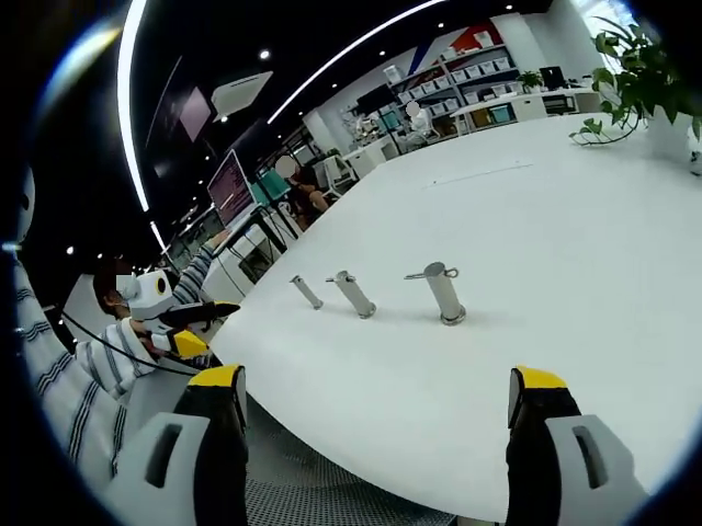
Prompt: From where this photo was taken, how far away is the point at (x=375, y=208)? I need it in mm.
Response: 610 millimeters, roughly.

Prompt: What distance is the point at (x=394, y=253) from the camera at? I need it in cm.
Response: I'd estimate 37.9 centimeters.

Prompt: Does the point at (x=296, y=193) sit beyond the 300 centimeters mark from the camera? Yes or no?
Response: No

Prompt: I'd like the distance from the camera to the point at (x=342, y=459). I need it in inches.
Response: 5.9 inches from the camera.

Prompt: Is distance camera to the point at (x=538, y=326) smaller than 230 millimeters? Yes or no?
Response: Yes

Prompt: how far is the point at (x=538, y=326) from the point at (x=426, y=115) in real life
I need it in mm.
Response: They're about 4803 millimeters apart.

